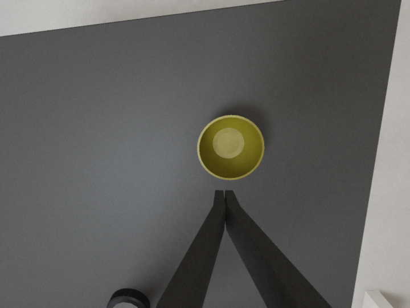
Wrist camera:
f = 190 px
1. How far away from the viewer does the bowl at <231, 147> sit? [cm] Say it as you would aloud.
Thirty-one centimetres.
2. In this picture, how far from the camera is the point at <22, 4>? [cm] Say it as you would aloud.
Ninety-one centimetres.
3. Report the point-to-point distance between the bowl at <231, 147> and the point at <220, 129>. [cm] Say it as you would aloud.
Three centimetres.
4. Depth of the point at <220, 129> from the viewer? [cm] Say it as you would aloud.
Thirty centimetres.
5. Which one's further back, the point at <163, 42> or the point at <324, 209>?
The point at <324, 209>.
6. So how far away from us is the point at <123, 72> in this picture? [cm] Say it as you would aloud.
Twenty-nine centimetres.
